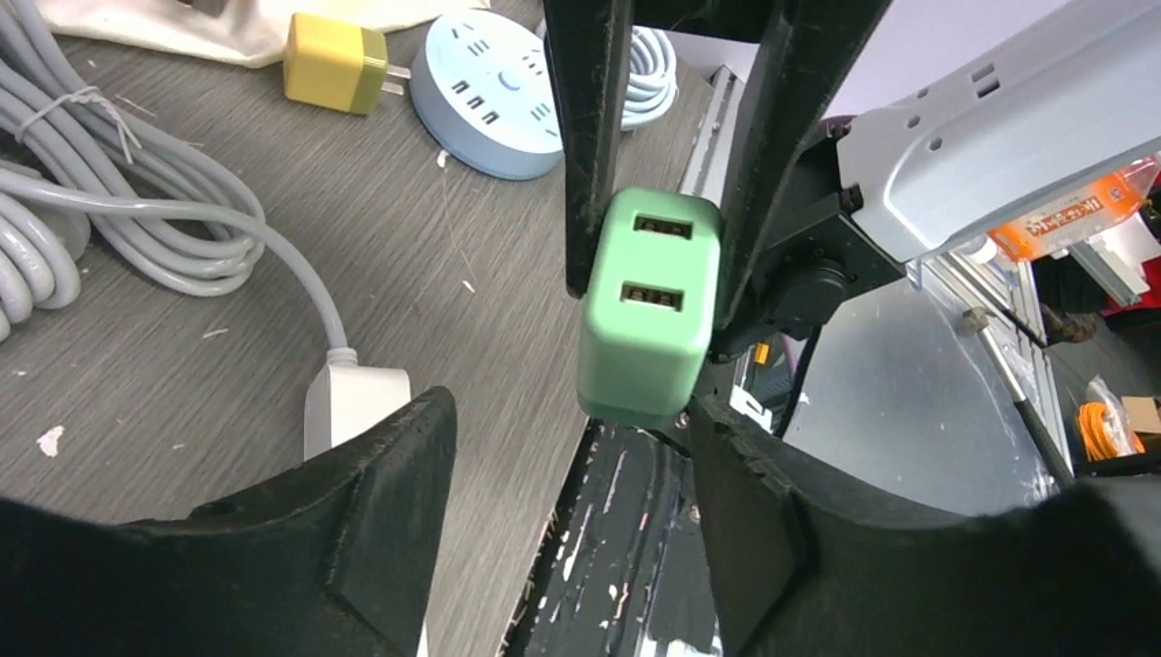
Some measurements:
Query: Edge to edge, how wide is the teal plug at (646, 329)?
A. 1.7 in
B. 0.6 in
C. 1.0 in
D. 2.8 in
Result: C
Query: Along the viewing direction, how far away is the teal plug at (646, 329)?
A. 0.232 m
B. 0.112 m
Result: B
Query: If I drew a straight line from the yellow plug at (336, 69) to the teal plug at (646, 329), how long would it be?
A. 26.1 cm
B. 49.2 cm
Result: A
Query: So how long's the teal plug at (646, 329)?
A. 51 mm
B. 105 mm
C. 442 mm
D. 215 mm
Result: A
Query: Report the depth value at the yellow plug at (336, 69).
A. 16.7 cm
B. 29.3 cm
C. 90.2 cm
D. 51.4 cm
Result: B
